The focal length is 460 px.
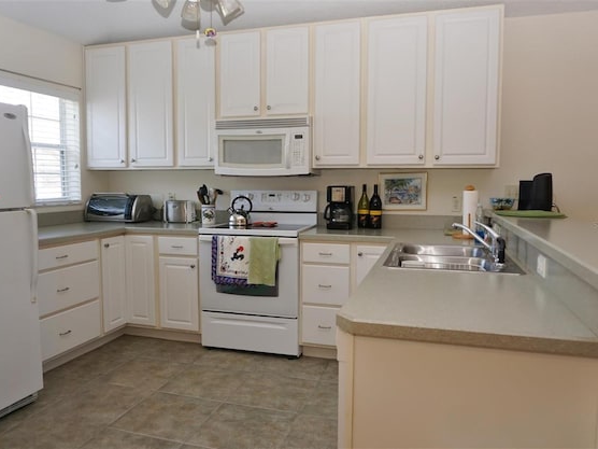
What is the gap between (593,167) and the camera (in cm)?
313

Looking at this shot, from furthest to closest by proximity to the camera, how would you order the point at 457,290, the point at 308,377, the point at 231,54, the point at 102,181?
the point at 102,181
the point at 231,54
the point at 308,377
the point at 457,290

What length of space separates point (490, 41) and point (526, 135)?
2.33ft

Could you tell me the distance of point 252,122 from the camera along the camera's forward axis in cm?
336

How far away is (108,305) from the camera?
3312 mm

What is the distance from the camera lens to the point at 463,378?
112cm

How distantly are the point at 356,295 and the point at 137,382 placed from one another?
1963 millimetres

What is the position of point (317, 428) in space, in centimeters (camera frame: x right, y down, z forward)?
(9, 101, 229)

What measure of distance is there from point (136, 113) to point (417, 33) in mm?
2207

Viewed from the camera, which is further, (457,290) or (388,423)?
(457,290)

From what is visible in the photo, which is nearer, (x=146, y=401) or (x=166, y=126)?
(x=146, y=401)

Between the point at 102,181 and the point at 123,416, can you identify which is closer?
the point at 123,416

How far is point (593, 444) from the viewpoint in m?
1.05

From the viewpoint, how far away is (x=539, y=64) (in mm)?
3156

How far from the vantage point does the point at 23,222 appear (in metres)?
2.36

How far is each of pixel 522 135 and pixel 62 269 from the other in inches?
126

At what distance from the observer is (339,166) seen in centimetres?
326

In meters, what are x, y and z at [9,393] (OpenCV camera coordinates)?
(-1.47, 0.85, 2.30)

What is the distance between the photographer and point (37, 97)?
11.3 ft

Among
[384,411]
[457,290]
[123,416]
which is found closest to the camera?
[384,411]

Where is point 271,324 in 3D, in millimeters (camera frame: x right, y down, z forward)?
(-189, 688, 3170)

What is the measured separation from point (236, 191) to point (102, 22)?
5.12 ft

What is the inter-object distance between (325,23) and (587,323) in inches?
105
